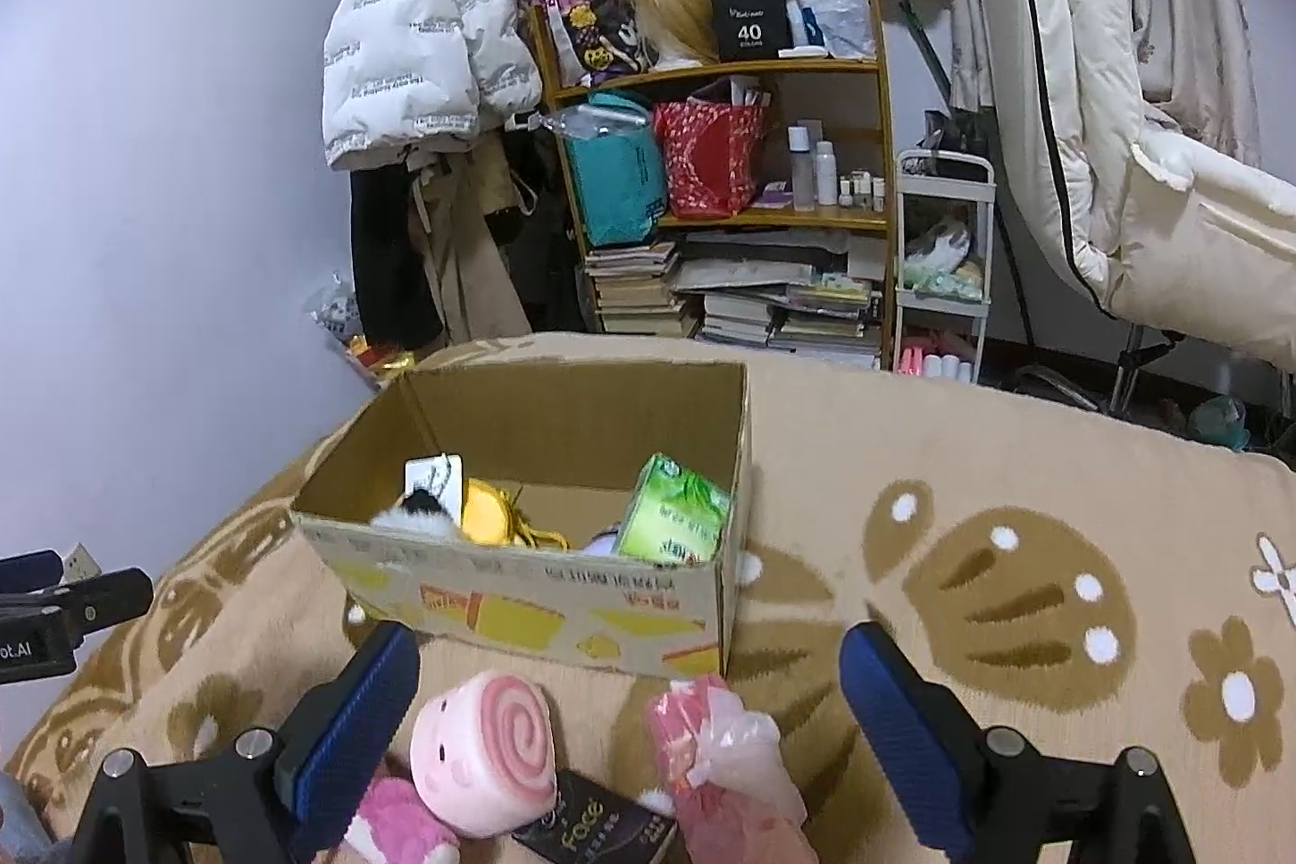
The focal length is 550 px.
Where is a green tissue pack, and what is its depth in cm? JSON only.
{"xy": [673, 521], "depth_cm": 26.5}
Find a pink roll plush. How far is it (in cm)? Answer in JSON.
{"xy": [489, 744], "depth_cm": 21.1}
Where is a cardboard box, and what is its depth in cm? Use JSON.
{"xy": [543, 606], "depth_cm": 25.7}
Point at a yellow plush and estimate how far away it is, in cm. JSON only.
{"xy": [489, 512], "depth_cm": 34.4}
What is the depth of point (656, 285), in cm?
116.5
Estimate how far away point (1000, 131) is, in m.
0.682
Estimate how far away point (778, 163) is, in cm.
104.7
